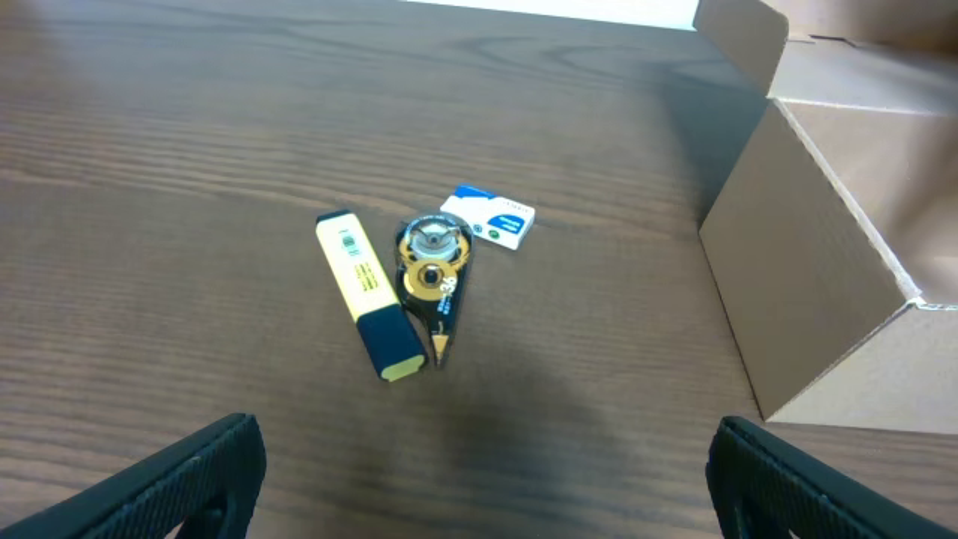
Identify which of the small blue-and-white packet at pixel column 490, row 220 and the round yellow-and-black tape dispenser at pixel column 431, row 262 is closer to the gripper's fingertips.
round yellow-and-black tape dispenser

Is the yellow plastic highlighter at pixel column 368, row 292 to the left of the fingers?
yes

